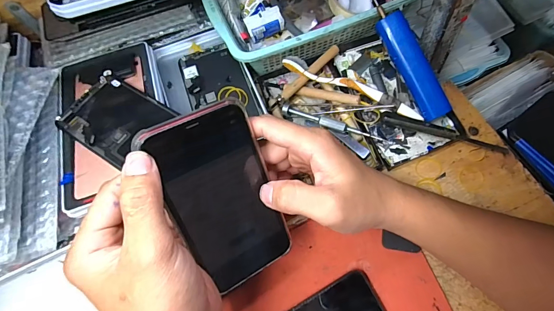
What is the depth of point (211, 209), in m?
0.250
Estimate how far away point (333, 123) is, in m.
0.386
